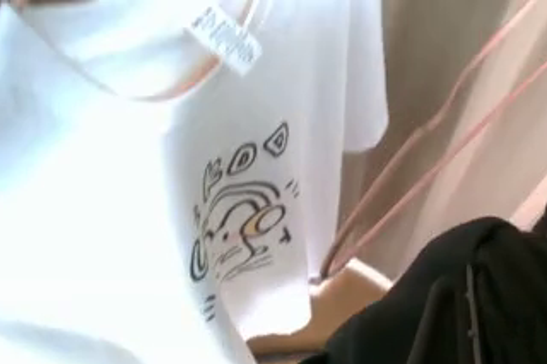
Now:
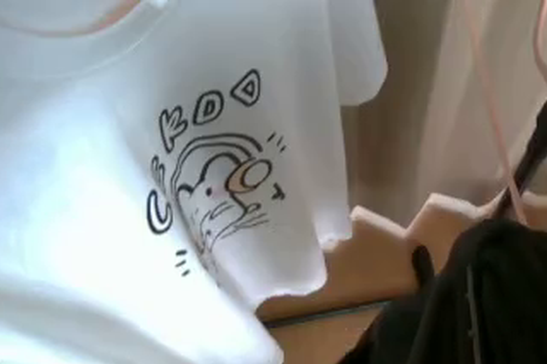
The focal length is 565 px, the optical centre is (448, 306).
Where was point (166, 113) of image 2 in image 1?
[210, 165]
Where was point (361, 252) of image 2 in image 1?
[347, 298]
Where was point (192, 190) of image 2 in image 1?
[213, 235]
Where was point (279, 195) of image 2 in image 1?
[286, 238]
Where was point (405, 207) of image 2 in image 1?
[394, 260]
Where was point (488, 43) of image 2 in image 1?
[498, 124]
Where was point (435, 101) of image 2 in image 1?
[441, 169]
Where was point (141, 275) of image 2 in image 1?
[157, 313]
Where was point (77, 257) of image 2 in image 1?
[108, 293]
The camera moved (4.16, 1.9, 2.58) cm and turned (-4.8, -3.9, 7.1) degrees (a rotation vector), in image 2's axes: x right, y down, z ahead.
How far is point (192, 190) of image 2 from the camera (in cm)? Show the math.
Same point in image 1: (213, 235)
Lens distortion: small
Without the rotation = (213, 235) rotated by (4.8, 3.9, -7.1) degrees = (245, 216)
Shift in x = 245 − 192 = 53 px
Pixels from centre = 245 − 448 = -203 px
Depth = (focal length × move right − pixels from centre × move ahead) ÷ shift = (565 × 4.16 − (-203) × 2.58) ÷ 53 = (2350.4 − (-523.74)) ÷ 53 = 2874.14 ÷ 53 = 54.2 cm
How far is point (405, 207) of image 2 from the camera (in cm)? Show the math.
Same point in image 1: (394, 260)
Lens distortion: small
Without the rotation = (394, 260) rotated by (4.8, 3.9, -7.1) degrees = (424, 217)
Shift in x = 424 − 405 = 19 px
Pixels from centre = 424 − 448 = -24 px
Depth = (focal length × move right − pixels from centre × move ahead) ÷ shift = (565 × 4.16 − (-24) × 2.58) ÷ 19 = (2350.4 − (-61.92)) ÷ 19 = 2412.32 ÷ 19 = 127.0 cm
